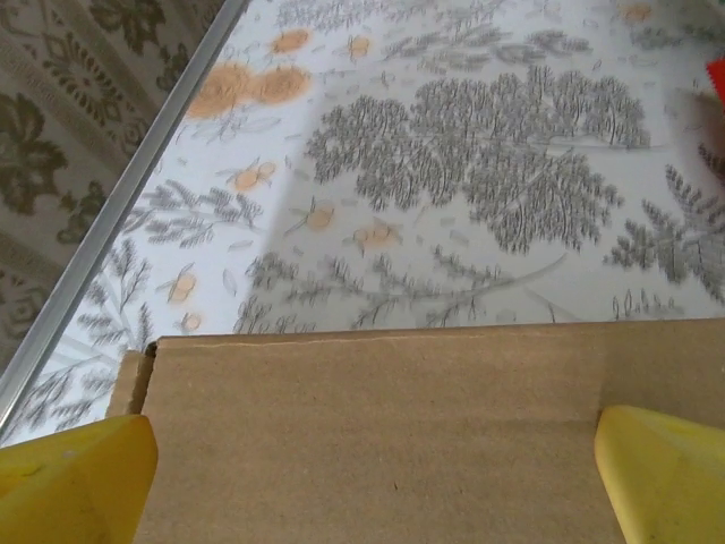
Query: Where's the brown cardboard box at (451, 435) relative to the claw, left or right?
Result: right
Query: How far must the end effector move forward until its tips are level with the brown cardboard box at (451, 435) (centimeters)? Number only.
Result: 0.6
